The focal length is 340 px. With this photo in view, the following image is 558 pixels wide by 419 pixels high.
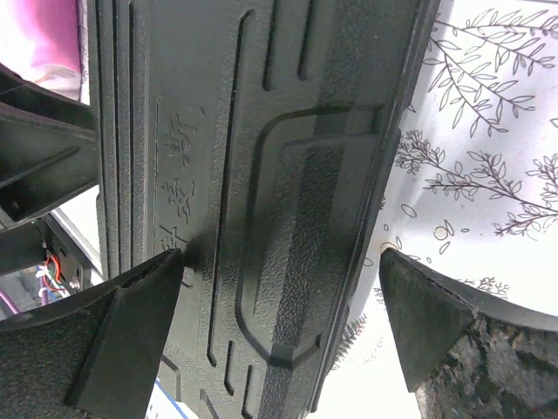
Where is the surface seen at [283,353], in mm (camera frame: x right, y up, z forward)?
(1, -55, 133)

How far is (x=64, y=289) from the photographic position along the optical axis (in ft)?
1.387

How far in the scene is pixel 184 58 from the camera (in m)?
0.123

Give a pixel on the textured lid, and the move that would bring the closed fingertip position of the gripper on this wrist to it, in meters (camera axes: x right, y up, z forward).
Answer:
[261,175], offset (-0.006, 0.031, -0.036)

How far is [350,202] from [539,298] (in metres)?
0.087

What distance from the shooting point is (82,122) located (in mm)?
243

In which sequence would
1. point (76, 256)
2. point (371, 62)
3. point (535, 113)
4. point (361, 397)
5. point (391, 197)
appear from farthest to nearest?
point (76, 256), point (361, 397), point (391, 197), point (535, 113), point (371, 62)

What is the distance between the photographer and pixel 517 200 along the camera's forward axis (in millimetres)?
128

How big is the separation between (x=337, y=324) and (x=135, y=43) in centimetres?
14.6

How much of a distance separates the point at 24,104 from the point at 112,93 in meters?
0.118

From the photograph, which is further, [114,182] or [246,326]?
[114,182]

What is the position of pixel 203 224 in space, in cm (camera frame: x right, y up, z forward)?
(-3.2, -0.5, 13.8)

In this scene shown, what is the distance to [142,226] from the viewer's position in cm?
16.8

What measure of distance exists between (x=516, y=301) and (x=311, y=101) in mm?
117

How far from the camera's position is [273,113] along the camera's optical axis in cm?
10.5

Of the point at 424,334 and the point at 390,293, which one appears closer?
the point at 424,334

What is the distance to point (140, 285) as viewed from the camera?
10.6cm

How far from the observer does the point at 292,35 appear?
0.095 meters
